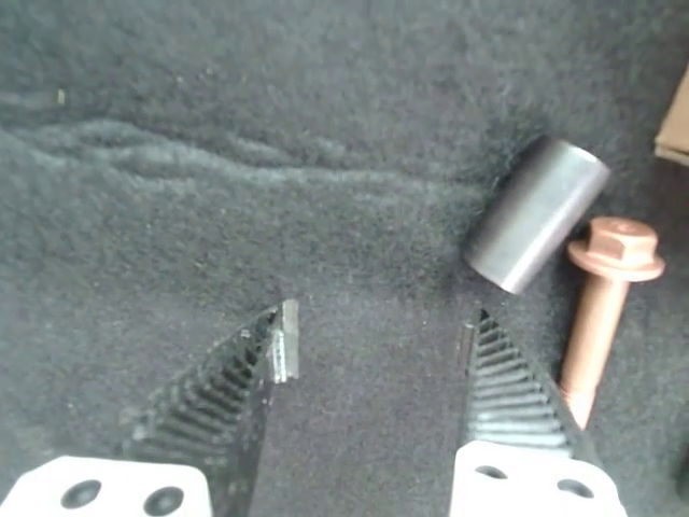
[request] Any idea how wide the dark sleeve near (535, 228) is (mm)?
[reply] 20 mm
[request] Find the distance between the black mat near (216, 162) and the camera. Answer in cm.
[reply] 12.7 cm
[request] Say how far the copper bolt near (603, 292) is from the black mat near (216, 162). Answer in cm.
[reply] 10.8 cm
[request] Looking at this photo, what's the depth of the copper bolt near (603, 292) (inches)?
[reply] 5.2 in
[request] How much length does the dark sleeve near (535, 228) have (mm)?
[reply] 38 mm
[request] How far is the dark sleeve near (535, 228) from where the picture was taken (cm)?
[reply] 11.9 cm
